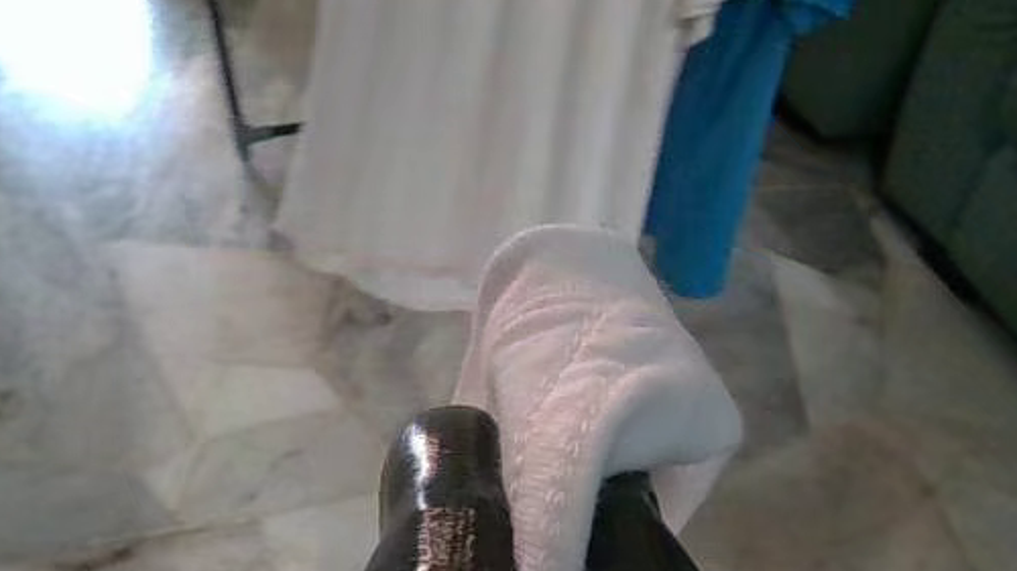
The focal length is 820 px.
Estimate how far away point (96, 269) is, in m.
1.097
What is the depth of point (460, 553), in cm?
6.3
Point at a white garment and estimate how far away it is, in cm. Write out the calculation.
Pixel: (497, 59)
Edges: (313, 60), (660, 129)
Apparent span = sqrt((660 - 313)^2 + (129 - 60)^2) = 354 px
Actual span ≈ 38.9 cm
Distance from the camera = focal length * actual span / apparent span = 820 * 38.9 / 354 = 90.1 cm
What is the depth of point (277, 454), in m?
0.924
